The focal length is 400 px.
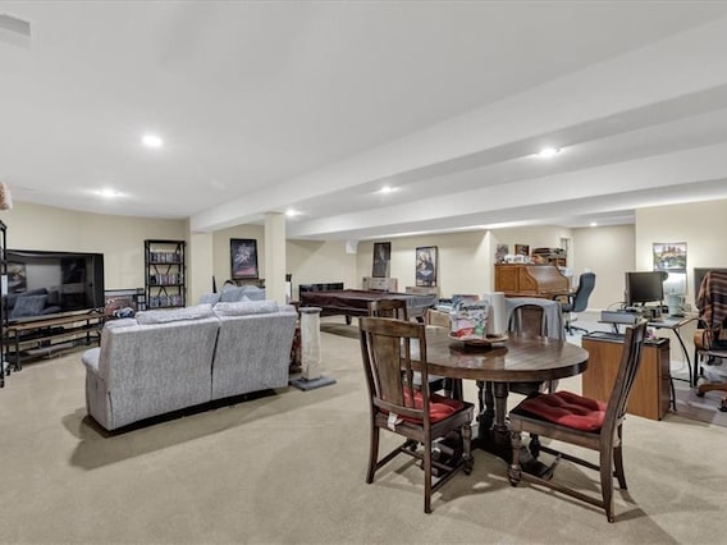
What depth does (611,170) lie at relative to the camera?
14.2ft

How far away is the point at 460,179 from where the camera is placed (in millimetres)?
4874

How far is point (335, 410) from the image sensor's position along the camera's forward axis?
3.48 metres

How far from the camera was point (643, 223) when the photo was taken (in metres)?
5.40

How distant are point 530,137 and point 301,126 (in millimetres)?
1647

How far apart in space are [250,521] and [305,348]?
2.26 meters

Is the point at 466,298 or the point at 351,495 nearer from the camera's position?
the point at 351,495

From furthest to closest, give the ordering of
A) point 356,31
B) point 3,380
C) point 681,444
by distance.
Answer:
point 3,380
point 681,444
point 356,31

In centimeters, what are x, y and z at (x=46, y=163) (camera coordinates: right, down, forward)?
(-318, -110, 390)

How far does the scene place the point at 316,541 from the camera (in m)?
1.85

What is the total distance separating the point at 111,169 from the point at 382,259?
741cm

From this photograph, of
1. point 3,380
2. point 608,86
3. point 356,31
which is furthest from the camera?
point 3,380

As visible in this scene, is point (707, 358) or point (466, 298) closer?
point (466, 298)

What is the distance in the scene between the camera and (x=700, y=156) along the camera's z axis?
3795 millimetres

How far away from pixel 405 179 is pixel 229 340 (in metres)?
2.10

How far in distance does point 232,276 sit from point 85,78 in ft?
22.7

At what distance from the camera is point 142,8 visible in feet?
5.55

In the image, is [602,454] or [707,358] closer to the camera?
[602,454]

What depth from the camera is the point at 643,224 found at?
17.7ft

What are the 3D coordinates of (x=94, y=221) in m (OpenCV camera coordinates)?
(-4.92, -0.92, 7.13)

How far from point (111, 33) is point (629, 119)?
8.97 ft

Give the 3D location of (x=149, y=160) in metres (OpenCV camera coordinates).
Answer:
(-2.13, -1.11, 3.90)

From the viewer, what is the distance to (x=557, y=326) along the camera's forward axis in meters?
4.38
